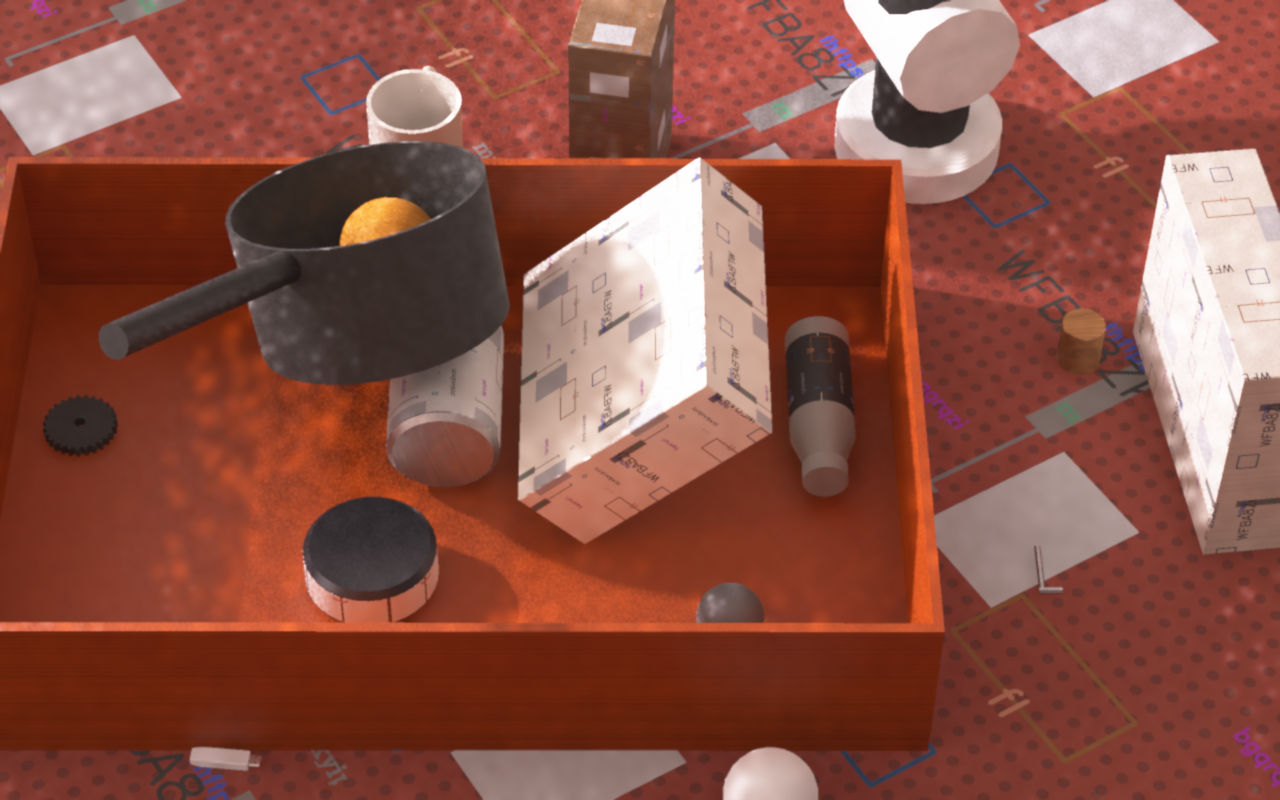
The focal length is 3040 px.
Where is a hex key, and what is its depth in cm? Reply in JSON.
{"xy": [1041, 574], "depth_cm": 196.2}
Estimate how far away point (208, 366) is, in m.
2.077
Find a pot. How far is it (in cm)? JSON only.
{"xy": [352, 288], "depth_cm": 188.9}
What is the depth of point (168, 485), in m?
2.006
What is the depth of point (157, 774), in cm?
185.6
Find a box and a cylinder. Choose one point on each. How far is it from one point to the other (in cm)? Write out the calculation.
Box: pixel (1217, 343), depth ≈ 190.4 cm
Cylinder: pixel (1080, 341), depth ≈ 205.9 cm
Gap across the image ≈ 6.3 cm
Depth gap = 205.9 − 190.4 = 15.5 cm
Total distance = √(gap across the image² + depth gap²) = √(6.3² + 15.5²) = 16.7 cm
